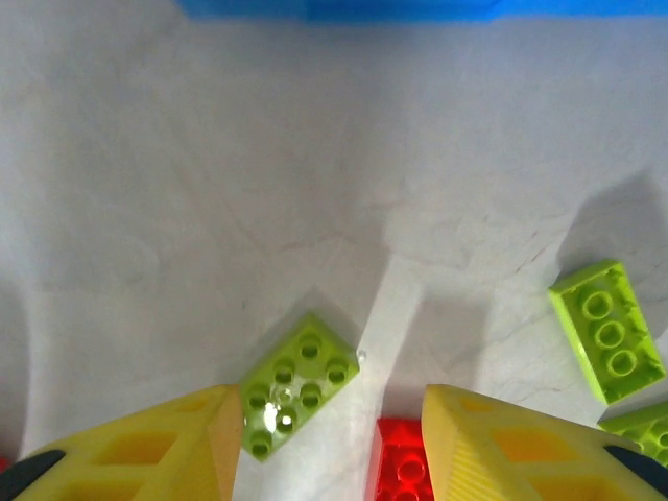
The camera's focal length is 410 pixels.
Would the right arm have the shorter reach to the lime-green brick at (645,425), if arms stood at the photo's left and right edges? yes
Suppose the lime-green brick at (645,425) is dragged straight away from the red lego at (398,477). Which way does it move in the camera's view, left or right? right
Counting objects from the left edge of the photo, would the green lego at (595,303) be counted before the red lego at (398,477)? no
If the arm jogs its gripper a bit to the left in the camera image, does that move it toward or away from the green lego at (595,303)? away from
Suppose the photo is turned upside down. Does the red lego at (398,477) end up nearer the bottom than the green lego at (595,303)? no
